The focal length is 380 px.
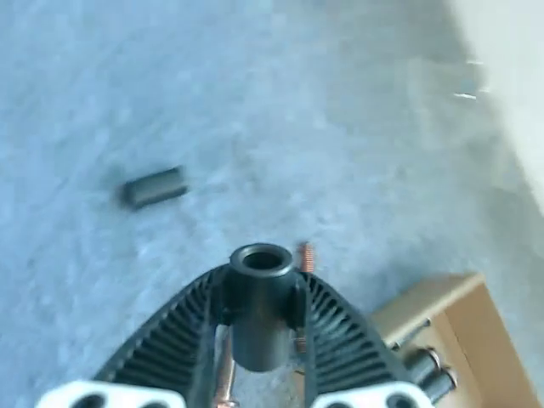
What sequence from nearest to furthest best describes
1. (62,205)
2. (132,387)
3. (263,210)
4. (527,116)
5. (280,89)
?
(132,387)
(62,205)
(263,210)
(280,89)
(527,116)

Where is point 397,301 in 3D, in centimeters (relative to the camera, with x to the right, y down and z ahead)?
(8.8, 7.5, 29.5)

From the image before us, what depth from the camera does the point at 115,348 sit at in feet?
0.70

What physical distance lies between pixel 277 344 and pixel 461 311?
24.0cm

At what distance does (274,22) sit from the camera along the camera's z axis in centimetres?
32.7

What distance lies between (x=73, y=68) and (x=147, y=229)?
0.11m

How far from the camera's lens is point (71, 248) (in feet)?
0.70

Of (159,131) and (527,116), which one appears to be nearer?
(159,131)

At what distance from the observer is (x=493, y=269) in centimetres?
37.4

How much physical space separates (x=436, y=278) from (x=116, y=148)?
0.26 m

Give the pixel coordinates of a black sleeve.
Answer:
(257, 316)

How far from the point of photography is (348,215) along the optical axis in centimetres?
31.1

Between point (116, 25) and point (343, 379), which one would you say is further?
point (116, 25)

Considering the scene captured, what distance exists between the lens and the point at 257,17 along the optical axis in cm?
31.9

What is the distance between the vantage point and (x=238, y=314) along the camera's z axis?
0.12 metres

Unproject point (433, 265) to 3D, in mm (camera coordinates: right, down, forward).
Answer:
(134, 54, 340)

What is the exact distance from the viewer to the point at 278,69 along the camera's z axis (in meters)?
0.32

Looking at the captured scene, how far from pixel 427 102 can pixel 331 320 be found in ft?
1.16

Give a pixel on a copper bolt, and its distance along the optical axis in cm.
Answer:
(304, 257), 27.8 cm
